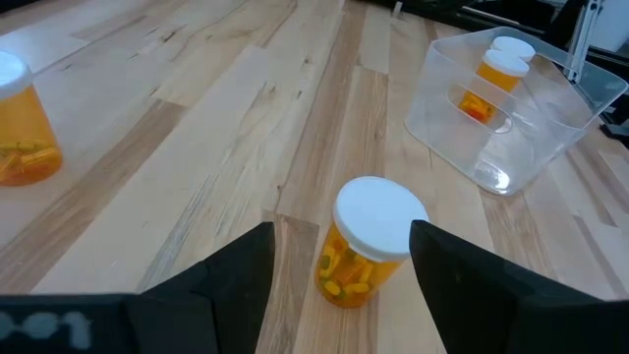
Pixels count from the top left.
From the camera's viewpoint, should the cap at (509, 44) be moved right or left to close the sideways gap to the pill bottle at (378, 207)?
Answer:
Left.
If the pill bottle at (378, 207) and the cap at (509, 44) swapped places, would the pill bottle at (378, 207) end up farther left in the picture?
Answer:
No.
